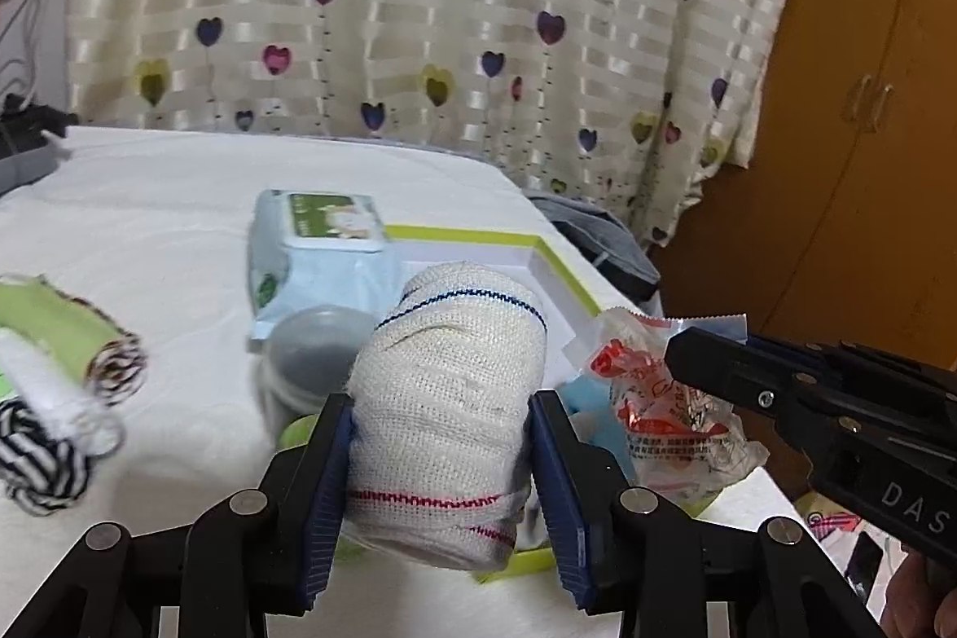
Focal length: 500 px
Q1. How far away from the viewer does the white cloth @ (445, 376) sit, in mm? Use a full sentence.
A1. The distance from the camera to the white cloth @ (445, 376) is 107 mm.

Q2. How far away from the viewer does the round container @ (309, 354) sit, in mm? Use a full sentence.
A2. The distance from the camera to the round container @ (309, 354) is 236 mm.

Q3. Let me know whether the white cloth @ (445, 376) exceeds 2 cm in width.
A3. yes

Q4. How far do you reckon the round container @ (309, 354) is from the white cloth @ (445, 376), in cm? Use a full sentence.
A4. The distance separating the round container @ (309, 354) and the white cloth @ (445, 376) is roughly 15 cm.

